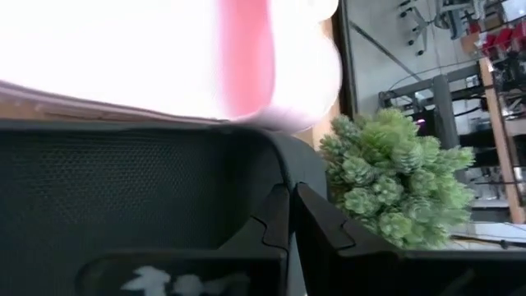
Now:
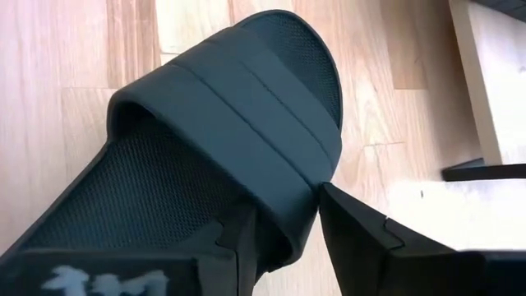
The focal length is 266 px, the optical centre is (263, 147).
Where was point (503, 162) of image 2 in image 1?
out of view
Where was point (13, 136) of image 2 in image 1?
out of view
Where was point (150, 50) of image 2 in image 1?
out of view
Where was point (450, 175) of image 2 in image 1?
out of view
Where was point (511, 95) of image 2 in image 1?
out of view
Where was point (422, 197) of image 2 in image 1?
out of view
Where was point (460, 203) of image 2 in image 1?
out of view
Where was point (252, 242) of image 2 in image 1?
on the gripper
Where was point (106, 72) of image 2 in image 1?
out of view
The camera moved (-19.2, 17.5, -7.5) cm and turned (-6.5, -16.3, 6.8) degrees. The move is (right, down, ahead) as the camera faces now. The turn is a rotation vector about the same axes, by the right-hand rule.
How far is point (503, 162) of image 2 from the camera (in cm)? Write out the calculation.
In image 1: out of view, so can't triangulate
Estimated depth ≈ 19.9 cm
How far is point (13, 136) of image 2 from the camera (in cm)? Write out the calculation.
In image 1: out of view, so can't triangulate
Estimated depth ≈ 12.2 cm
